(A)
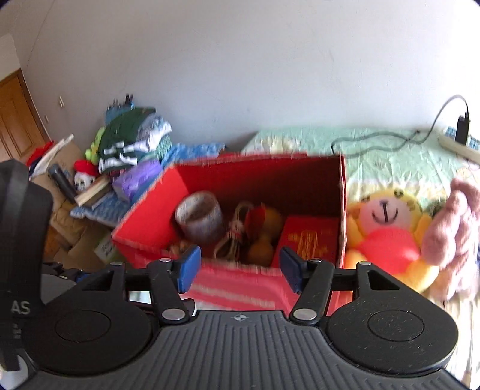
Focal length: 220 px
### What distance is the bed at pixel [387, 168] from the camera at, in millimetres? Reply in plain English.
It's roughly 426 millimeters from the lens.

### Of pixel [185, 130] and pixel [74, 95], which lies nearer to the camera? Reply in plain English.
The nearer one is pixel [185, 130].

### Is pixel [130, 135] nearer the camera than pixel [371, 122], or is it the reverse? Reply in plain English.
Pixel [371, 122], I think.

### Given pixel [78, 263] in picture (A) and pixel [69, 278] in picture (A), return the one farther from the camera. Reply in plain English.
It would be pixel [78, 263] in picture (A).

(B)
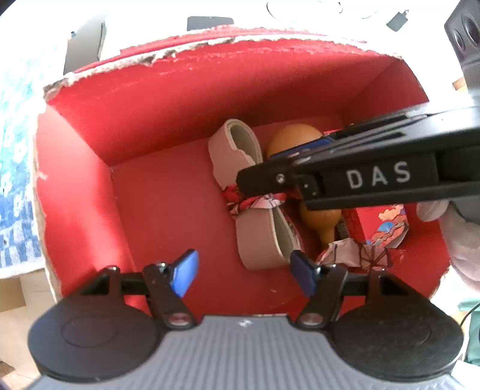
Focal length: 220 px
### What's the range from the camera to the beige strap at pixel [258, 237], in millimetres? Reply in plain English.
About 183 millimeters.

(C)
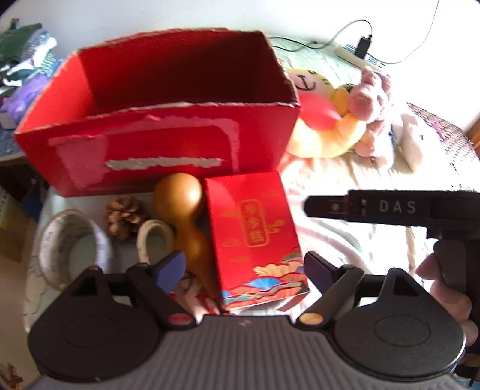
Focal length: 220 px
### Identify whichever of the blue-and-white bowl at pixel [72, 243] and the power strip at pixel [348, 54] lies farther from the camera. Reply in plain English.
The power strip is farther.

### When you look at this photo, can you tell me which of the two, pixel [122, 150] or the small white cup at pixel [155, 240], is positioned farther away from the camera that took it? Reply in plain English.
Farther: the small white cup at pixel [155, 240]

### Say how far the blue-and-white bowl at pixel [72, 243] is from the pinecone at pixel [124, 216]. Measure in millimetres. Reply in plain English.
About 91 millimeters.

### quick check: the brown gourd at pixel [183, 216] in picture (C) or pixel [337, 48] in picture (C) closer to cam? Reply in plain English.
The closer one is the brown gourd at pixel [183, 216] in picture (C).

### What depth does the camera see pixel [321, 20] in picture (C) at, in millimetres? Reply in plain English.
Estimated at 549 millimeters.

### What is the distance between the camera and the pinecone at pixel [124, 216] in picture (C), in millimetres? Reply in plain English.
Somewhere near 207 millimeters.

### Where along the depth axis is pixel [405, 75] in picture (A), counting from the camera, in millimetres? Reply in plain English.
It's about 420 millimeters away.

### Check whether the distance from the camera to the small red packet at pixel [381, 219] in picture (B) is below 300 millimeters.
Yes.

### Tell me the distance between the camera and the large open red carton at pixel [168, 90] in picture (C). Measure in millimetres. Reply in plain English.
Around 343 millimeters.

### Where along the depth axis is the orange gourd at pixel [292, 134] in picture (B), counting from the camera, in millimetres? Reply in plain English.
The camera is 197 millimeters from the orange gourd at pixel [292, 134] in picture (B).

